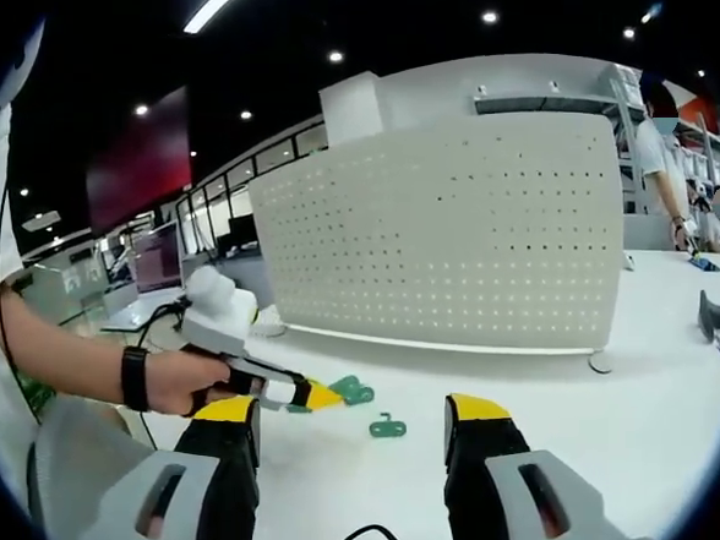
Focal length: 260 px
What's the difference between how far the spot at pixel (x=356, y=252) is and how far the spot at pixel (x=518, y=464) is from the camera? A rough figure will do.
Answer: Approximately 41 centimetres.
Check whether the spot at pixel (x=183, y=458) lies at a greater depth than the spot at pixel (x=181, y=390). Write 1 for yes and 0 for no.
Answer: 0
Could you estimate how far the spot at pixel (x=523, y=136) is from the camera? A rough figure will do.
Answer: Approximately 27 centimetres.
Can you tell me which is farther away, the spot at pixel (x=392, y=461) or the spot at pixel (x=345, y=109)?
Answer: The spot at pixel (x=345, y=109).
